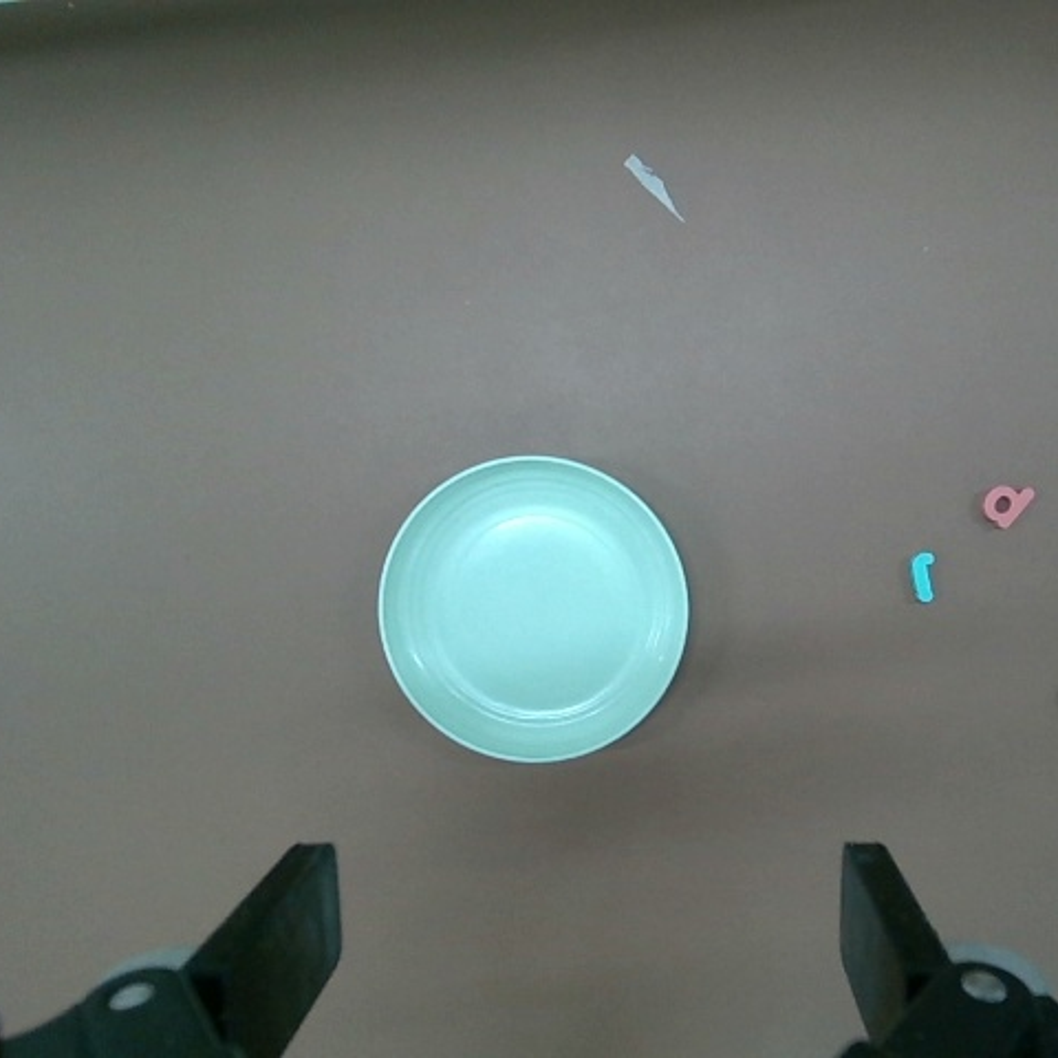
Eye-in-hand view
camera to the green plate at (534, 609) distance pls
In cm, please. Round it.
56

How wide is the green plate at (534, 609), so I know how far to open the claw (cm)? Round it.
20

